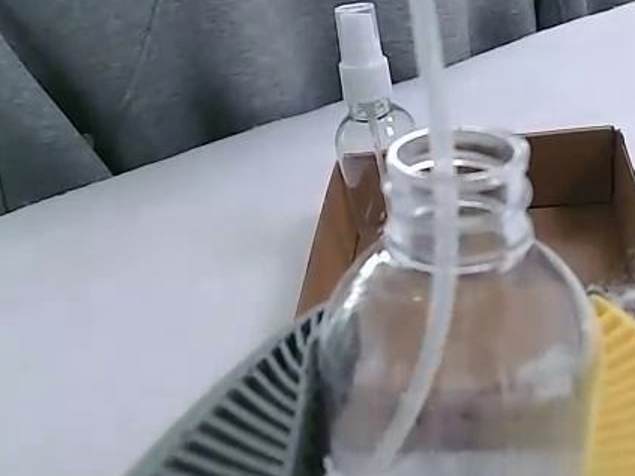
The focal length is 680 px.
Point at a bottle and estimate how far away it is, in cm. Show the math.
Location: (512, 325)
Endpoints: (320, 335), (596, 335)
Apparent size = 596 − 320 = 276 px
True size ≈ 5.2 cm
Depth = focal length × true size / apparent size = 680 × 5.2 / 276 = 12.8 cm
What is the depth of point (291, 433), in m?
0.112
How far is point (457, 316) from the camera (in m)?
0.118
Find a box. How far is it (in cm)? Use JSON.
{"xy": [575, 197], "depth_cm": 40.7}
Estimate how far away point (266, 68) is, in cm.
51.7
